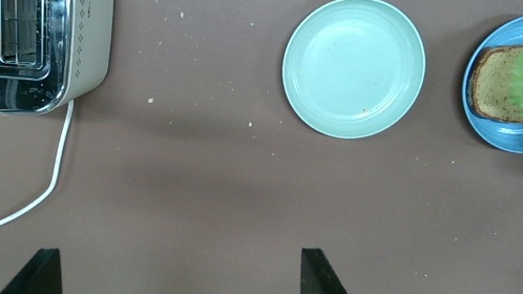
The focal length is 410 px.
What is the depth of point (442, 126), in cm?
59.9
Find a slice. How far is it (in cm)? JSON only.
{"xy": [490, 101], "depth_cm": 56.4}
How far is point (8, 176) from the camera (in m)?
0.64
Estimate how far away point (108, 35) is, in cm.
55.6
